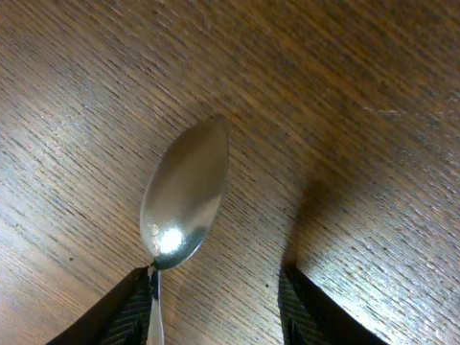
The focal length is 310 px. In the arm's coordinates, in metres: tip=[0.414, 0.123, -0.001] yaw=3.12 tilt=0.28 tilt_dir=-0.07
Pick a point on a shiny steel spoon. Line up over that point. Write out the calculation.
Shiny steel spoon: at (183, 195)
Spot straight below the gripper: (221, 266)
Offset right in the image ≈ -0.010 m
Offset up in the image ≈ 0.029 m
Image right, in the arm's axes = (cos(yaw), sin(yaw)) = (cos(3.12), sin(3.12)) = (-1.000, 0.022)
Image up, in the arm's axes = (-sin(yaw), cos(yaw)) = (-0.022, -1.000)
Move = offset right · image right + offset up · image up = -0.010 · (-1.000, 0.022) + 0.029 · (-0.022, -1.000) = (0.009, -0.029) m
Goal = tip + move = (0.414, 0.123) + (0.009, -0.029) = (0.423, 0.094) m
Length of the move = √(0.009² + (-0.029)²) = 0.030 m
Lined up before moving (within 0.02 m)? 0.030 ≥ 0.02, so no
